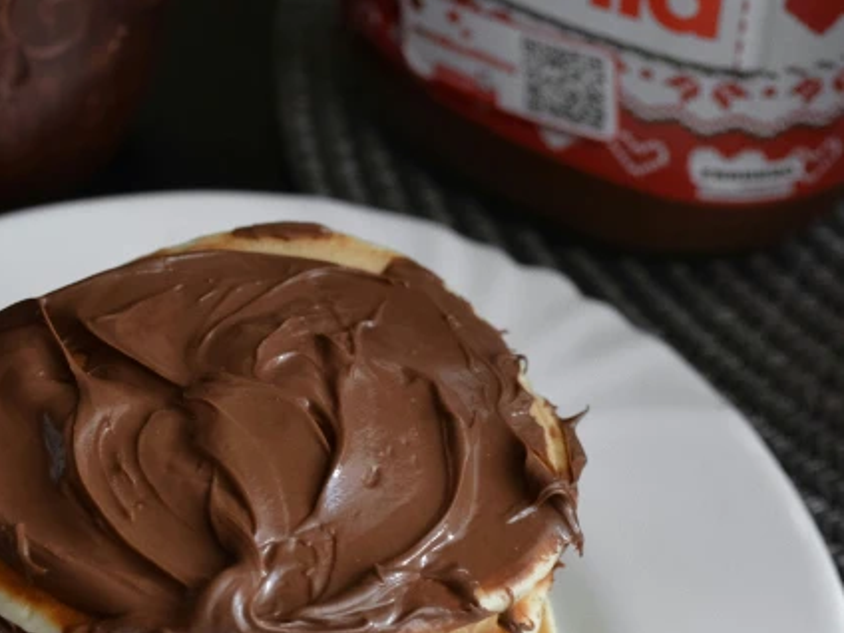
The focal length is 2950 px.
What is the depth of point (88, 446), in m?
0.42
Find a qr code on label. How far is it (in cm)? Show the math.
Position in the image: (568, 88)
Edge pixels: (522, 50), (616, 126)
Size in pixels = sqrt((616 - 522)^2 + (126 - 50)^2) = 121 px
True size ≈ 2.2 cm
Depth = focal length * true size / size in pixels = 2950 * 2.2 / 121 = 53.6 cm
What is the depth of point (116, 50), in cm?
53.9
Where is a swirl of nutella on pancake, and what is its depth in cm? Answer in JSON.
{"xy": [255, 452], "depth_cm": 41.6}
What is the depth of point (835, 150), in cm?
53.3
